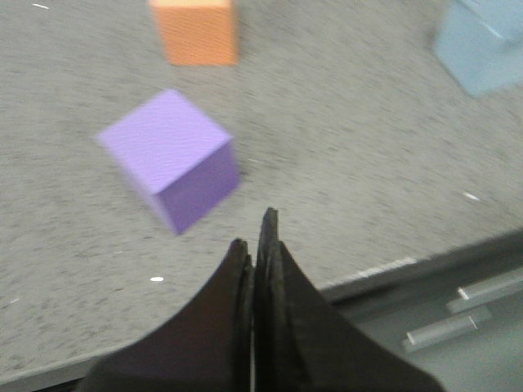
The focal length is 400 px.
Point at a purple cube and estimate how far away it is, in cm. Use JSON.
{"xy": [175, 155], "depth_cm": 24.1}
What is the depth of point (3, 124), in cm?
33.8
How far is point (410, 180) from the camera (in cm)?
29.6
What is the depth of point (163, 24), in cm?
33.0
